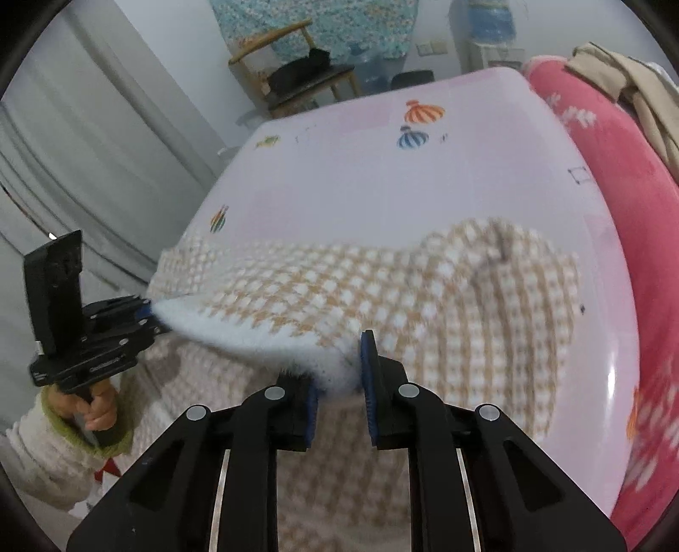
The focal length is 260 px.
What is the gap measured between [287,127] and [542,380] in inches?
20.87

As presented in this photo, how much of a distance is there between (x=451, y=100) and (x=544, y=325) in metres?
0.349

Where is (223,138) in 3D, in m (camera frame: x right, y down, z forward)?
(-0.714, -0.807, 1.219)

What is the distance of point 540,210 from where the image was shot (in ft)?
0.535

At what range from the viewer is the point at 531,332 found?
0.112 m

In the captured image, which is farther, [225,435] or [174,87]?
[174,87]

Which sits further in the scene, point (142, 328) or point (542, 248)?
point (142, 328)

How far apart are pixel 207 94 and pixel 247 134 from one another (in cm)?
39.3

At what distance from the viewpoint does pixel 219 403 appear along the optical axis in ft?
0.571

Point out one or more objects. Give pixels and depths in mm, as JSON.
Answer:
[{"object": "garment", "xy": [382, 289], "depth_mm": 160}]

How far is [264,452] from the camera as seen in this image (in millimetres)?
53

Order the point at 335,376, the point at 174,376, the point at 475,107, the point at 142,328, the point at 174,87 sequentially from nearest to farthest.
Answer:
the point at 335,376, the point at 142,328, the point at 174,376, the point at 475,107, the point at 174,87

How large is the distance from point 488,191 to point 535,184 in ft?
0.156

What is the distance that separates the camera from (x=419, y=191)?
237 mm

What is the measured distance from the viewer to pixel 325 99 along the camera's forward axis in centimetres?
136.3

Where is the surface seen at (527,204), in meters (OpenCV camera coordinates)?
(0.149, -0.061, 0.172)

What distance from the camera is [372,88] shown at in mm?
1174

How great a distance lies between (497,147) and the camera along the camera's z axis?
0.720ft
